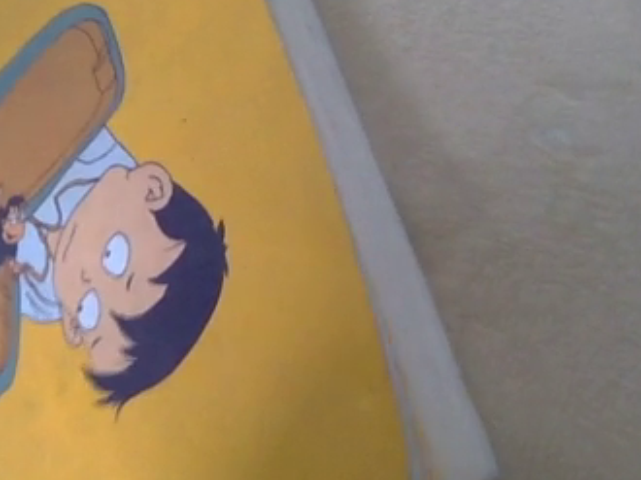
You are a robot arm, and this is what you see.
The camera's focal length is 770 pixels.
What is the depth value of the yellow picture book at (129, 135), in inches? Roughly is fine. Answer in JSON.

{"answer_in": 5}

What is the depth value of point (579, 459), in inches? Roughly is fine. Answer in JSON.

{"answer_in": 4}

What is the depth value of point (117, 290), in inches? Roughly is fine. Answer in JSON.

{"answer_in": 5}

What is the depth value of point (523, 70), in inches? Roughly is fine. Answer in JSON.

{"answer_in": 5}

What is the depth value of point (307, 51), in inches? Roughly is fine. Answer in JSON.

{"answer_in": 5}

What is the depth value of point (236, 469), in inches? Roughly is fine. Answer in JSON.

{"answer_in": 5}

